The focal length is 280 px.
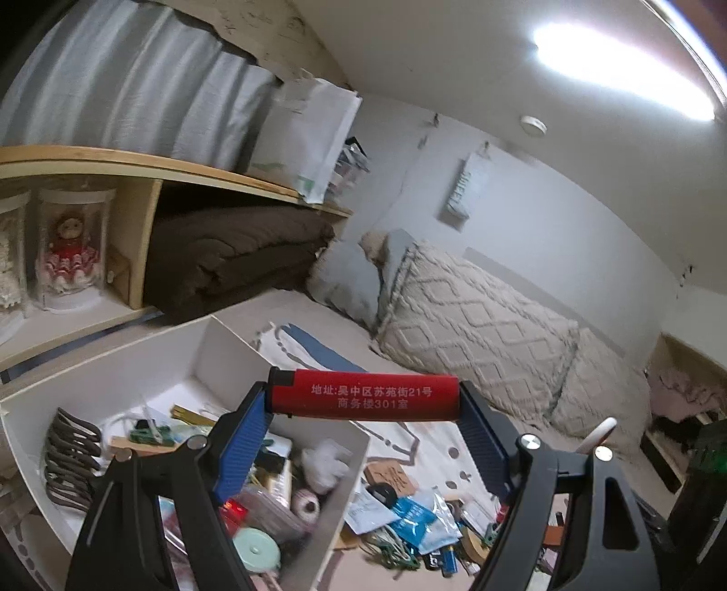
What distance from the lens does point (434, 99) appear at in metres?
0.936

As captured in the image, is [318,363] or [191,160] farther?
[191,160]

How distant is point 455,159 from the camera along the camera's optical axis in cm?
108.9

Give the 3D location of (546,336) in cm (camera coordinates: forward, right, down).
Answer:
(77.7, 61.9, 8.1)

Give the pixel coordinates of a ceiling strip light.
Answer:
(622, 73)

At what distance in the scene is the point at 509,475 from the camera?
61 mm

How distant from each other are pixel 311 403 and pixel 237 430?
1.25 inches

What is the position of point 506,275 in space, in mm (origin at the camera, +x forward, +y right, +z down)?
(1161, 677, -169)

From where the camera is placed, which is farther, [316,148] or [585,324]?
[585,324]

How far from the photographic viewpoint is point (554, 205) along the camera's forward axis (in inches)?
39.76

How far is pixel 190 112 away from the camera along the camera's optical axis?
525mm

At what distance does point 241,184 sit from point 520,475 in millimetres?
646

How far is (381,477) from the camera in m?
0.376

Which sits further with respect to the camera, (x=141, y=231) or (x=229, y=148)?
(x=229, y=148)

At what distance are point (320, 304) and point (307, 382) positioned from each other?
2.728 feet

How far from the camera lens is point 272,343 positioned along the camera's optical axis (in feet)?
1.748

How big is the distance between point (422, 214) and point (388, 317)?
0.616 meters

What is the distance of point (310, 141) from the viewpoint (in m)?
0.701
